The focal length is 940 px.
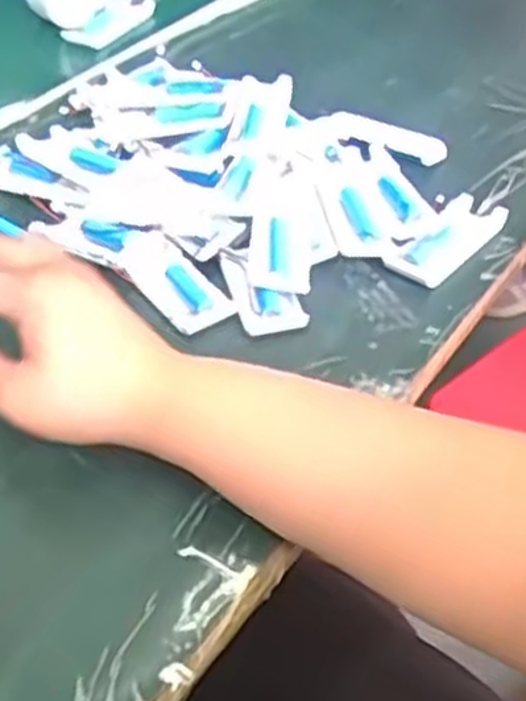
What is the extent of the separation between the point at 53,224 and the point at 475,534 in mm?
400

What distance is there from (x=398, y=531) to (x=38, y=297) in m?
0.212

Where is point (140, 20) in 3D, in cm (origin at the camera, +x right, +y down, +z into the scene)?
(-12.1, -32.7, 94.9)

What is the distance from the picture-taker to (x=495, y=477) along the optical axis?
16.15 inches

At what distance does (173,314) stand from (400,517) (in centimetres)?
24.0

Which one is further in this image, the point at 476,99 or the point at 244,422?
the point at 476,99

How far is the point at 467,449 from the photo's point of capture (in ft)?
1.401

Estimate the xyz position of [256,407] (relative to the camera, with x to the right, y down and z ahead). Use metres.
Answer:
(-0.003, 0.029, 0.469)

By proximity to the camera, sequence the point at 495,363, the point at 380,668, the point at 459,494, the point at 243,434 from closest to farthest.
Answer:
the point at 459,494 < the point at 243,434 < the point at 380,668 < the point at 495,363

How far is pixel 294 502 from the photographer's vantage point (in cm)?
45.2

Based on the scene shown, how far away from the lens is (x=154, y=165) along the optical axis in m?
0.695

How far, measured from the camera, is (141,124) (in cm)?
73.2

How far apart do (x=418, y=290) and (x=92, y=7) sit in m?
0.524

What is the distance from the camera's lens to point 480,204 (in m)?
0.696

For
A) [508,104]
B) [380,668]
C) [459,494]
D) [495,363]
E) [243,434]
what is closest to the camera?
[459,494]

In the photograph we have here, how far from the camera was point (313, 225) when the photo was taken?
0.636 meters

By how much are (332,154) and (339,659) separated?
36.7 cm

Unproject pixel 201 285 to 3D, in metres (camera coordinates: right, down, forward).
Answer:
(-0.040, -0.042, 0.618)

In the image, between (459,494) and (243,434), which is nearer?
(459,494)

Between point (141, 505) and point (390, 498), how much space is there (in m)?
0.143

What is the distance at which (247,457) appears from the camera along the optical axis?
462 mm

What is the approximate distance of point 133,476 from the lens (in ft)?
1.668

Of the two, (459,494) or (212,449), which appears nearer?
(459,494)
